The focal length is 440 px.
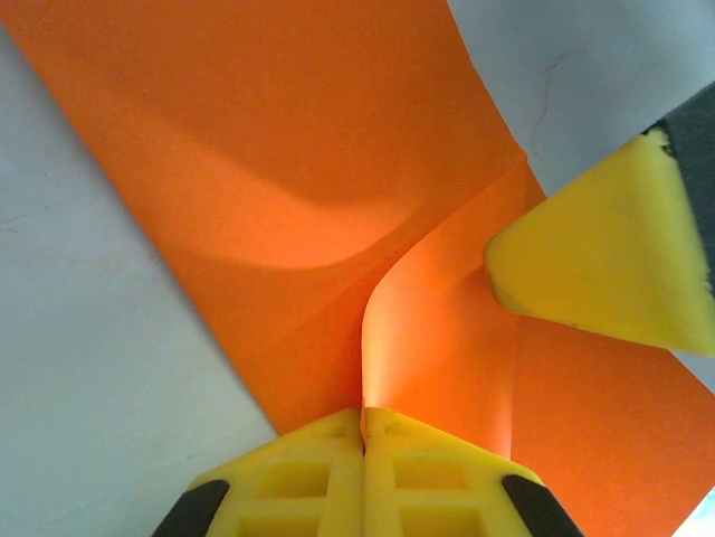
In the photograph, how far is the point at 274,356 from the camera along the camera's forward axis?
91mm

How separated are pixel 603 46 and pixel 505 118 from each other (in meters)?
0.06

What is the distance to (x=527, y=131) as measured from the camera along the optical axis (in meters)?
0.13

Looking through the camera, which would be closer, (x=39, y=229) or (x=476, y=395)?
(x=39, y=229)

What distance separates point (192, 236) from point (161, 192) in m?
0.01

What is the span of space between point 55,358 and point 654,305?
0.322ft

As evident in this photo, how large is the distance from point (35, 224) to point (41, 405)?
3.1cm

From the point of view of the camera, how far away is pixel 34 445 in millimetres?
73

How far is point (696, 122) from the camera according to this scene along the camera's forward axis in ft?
0.20

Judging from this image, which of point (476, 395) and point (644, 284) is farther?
point (476, 395)

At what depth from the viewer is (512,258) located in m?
0.09

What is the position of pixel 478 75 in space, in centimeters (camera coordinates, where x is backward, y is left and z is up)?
(-12.4, -3.4, 5.5)

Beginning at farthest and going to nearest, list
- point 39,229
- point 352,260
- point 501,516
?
point 352,260 > point 39,229 > point 501,516

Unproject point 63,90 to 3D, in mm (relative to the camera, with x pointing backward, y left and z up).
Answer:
(-80, 55, 33)

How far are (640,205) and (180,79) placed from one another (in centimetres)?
8.8

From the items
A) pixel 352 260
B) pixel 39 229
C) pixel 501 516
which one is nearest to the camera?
pixel 501 516

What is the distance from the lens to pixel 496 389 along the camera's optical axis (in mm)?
111

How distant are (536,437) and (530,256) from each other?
5.8 centimetres

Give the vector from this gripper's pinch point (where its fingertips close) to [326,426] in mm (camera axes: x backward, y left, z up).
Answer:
(12, 7, 5)

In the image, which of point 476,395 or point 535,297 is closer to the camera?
point 535,297

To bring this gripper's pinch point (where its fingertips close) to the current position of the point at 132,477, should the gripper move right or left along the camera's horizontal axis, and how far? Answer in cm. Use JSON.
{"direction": "left", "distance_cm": 4.2}

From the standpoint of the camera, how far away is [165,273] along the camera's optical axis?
3.31 inches

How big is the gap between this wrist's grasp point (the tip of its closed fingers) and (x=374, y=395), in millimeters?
8

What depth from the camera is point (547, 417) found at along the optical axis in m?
0.12

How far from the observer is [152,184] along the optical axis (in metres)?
0.09

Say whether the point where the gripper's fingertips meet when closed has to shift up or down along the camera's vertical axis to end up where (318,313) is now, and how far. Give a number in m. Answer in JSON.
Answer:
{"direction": "up", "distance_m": 0.025}

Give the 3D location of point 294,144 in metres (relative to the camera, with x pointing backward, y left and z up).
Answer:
(-0.098, 0.014, 0.028)
